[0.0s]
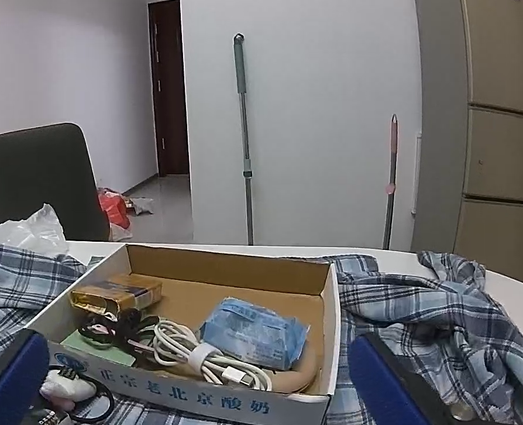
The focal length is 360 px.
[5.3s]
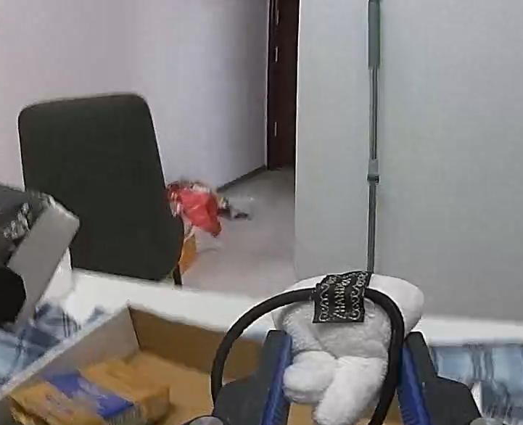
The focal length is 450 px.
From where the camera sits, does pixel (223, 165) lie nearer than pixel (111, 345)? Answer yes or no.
no
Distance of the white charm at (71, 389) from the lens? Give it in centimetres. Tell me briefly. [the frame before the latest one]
Looks like 20.7 centimetres.
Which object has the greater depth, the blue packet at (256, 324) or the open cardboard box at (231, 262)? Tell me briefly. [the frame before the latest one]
My answer is the open cardboard box.
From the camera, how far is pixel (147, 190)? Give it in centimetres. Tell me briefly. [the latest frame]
109.7 centimetres or so.
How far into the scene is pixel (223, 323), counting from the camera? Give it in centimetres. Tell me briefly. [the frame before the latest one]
Roughly 26.2 centimetres.
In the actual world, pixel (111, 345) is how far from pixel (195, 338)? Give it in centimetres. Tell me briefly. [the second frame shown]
roughly 6.3 centimetres
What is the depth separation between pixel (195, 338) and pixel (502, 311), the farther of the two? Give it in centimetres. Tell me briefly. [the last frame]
Just about 93.6 centimetres.
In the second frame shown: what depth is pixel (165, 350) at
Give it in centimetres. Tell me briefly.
It's about 30.2 centimetres away.
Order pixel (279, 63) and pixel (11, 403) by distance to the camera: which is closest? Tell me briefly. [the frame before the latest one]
Pixel (11, 403), it seems.
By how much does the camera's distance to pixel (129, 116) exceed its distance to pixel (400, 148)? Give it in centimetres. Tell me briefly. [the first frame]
Pixel (129, 116) sits 212.6 centimetres further back.
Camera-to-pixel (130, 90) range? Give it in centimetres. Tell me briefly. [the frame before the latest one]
Approximately 344.5 centimetres.
